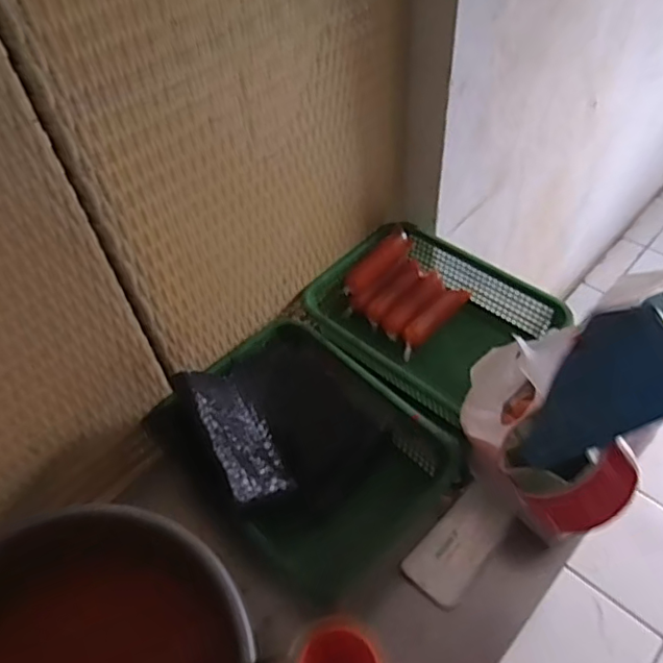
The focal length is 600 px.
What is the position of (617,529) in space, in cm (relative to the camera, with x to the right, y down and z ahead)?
(72.4, 50.0, 152.8)

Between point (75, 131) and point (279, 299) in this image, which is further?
point (279, 299)

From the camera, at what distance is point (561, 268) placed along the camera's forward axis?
1.793 m

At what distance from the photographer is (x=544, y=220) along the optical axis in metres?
1.509

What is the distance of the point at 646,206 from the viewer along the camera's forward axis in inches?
91.60

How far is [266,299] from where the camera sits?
892 millimetres

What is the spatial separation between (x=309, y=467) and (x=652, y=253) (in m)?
1.824

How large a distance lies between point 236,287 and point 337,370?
18.6 centimetres

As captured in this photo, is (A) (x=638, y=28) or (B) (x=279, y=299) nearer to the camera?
(B) (x=279, y=299)

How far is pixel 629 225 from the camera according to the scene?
2235 millimetres

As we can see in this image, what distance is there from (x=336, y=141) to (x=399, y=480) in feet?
1.543

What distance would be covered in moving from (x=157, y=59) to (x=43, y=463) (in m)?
0.485

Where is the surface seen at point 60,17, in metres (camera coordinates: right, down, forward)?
(-0.225, -0.262, 0.504)

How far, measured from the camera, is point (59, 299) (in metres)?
0.635

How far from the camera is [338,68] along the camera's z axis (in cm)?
76.5

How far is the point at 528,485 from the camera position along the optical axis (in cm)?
42.0

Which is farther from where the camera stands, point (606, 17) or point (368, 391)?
point (606, 17)

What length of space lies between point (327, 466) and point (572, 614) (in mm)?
958

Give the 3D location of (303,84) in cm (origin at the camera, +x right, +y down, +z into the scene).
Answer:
(-3.4, -29.9, 73.4)

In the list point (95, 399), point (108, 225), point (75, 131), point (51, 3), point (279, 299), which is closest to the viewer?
point (51, 3)

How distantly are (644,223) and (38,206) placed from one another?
89.53 inches

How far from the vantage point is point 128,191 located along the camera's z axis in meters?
0.632

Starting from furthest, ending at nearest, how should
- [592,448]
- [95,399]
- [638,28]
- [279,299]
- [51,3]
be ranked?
[638,28] → [279,299] → [95,399] → [51,3] → [592,448]
